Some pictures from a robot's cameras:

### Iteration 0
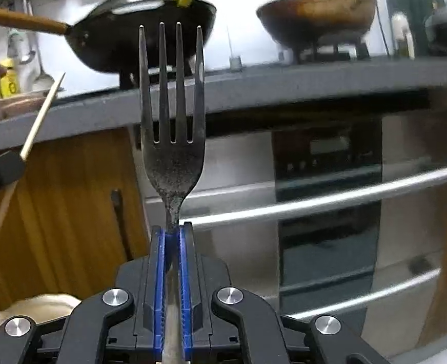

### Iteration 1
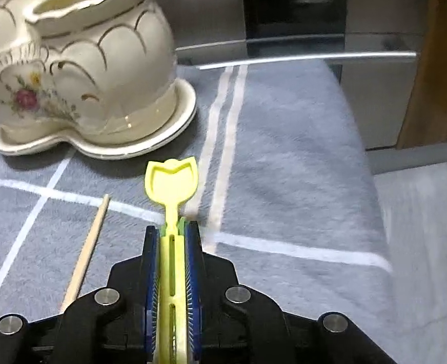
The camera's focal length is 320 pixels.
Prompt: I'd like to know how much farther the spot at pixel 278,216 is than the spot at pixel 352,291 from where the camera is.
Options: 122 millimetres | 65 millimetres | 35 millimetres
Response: 35 millimetres

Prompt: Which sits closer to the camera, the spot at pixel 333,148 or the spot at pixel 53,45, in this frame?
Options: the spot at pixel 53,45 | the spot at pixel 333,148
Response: the spot at pixel 53,45

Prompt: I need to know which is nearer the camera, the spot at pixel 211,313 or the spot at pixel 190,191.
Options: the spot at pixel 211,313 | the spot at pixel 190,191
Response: the spot at pixel 211,313

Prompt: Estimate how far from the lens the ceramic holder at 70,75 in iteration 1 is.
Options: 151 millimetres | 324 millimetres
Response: 151 millimetres

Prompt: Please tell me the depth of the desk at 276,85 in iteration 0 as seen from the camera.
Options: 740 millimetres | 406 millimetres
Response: 406 millimetres

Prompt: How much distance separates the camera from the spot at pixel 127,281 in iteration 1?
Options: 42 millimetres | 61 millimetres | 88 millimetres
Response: 88 millimetres

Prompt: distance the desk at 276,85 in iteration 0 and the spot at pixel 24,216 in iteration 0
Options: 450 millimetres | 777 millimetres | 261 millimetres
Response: 450 millimetres

